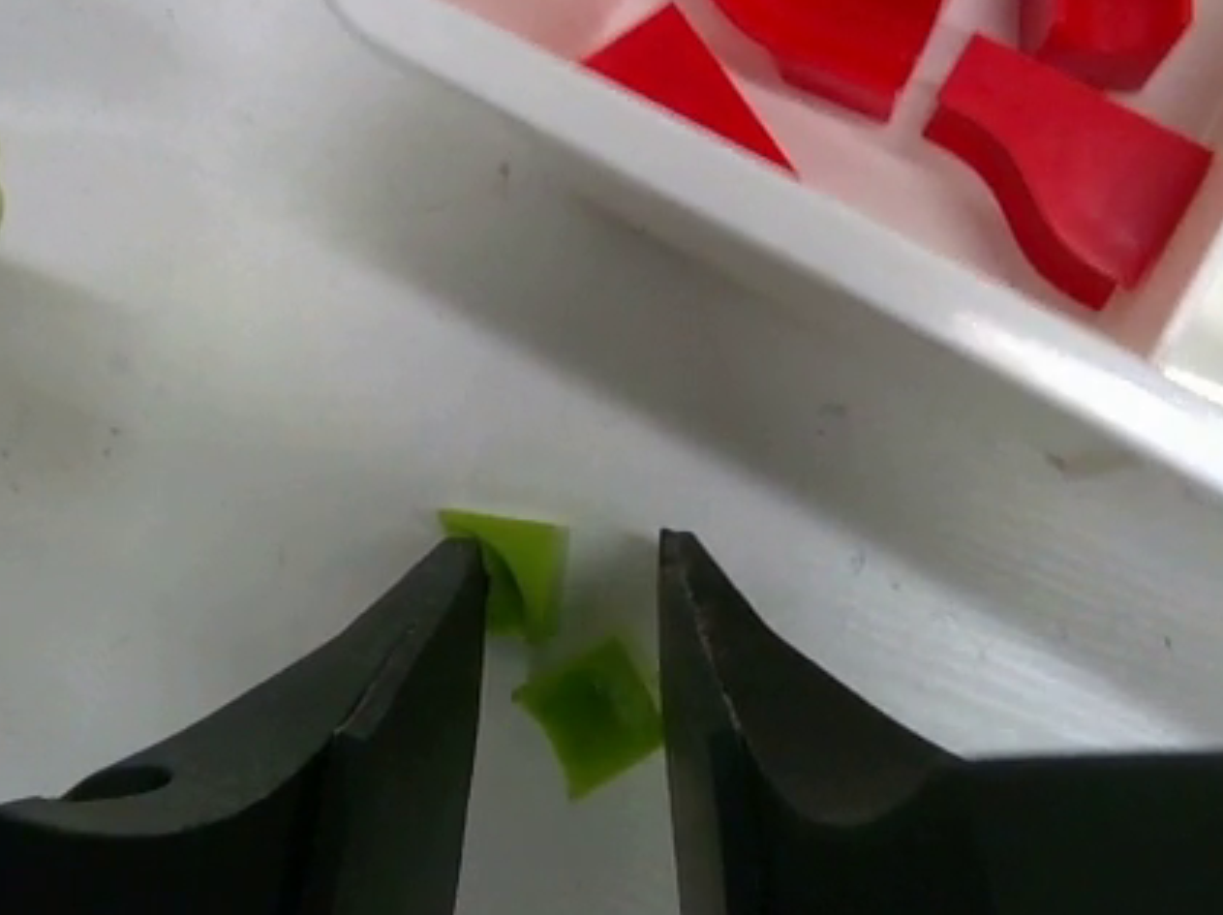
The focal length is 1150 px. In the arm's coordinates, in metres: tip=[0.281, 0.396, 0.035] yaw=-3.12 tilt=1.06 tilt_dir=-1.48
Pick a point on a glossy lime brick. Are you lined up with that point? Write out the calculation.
Glossy lime brick: at (594, 707)
Where the gripper would land if lowered straight down: (582, 564)
Gap right in the picture ≈ 0.002 m
Gap up in the picture ≈ -0.019 m
Picture right, in the arm's axes = (cos(yaw), sin(yaw)) = (cos(-3.12), sin(-3.12)) = (-1.000, -0.022)
Picture up, in the arm's axes = (-sin(yaw), cos(yaw)) = (0.022, -1.000)
Move = gap right × picture right + gap up × picture up = 0.002 × (-1.000, -0.022) + (-0.019) × (0.022, -1.000) = (-0.002, 0.019) m
Target = tip + move = (0.281, 0.396) + (-0.002, 0.019) = (0.279, 0.415) m
Distance to move = √((-0.002)² + 0.019²) = 0.019 m
Lined up (within 0.02 m)? 0.019 < 0.02, so yes
